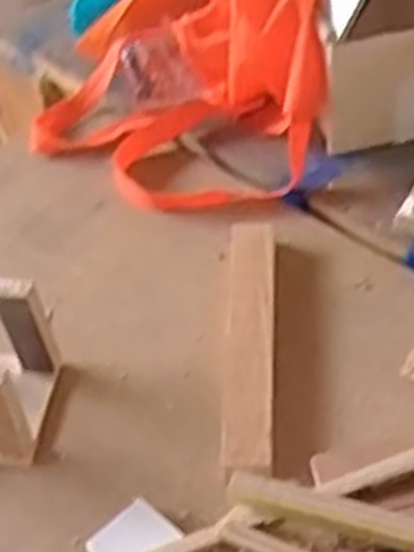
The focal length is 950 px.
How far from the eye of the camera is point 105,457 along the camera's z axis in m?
0.65

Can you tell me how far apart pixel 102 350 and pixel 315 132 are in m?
0.28

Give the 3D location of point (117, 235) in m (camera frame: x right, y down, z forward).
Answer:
(-0.075, -0.032, 0.818)

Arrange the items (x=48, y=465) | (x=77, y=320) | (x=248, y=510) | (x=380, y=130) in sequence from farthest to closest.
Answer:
(x=380, y=130), (x=77, y=320), (x=48, y=465), (x=248, y=510)

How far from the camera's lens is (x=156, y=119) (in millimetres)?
901

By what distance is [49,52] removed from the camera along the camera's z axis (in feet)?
3.32

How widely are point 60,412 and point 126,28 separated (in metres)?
0.47

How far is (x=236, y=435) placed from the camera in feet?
2.06

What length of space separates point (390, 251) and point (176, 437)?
249 mm

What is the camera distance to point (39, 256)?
822mm

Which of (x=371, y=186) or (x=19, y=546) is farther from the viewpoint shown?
(x=371, y=186)

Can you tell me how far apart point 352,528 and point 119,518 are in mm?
151

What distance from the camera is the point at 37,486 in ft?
2.09

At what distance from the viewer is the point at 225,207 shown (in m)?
0.81

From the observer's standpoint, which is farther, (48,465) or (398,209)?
(398,209)

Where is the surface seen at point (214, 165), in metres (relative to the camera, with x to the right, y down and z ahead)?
(0.008, -0.097, 0.864)

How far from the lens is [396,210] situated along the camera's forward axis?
2.584 ft

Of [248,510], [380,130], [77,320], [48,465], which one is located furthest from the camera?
[380,130]

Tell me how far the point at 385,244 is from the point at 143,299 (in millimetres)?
202

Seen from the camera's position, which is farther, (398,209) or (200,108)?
(200,108)

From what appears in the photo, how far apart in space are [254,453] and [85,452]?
123 millimetres

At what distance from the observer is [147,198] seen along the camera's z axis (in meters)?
0.84

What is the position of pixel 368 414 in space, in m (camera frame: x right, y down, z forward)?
(0.112, 0.096, 0.648)
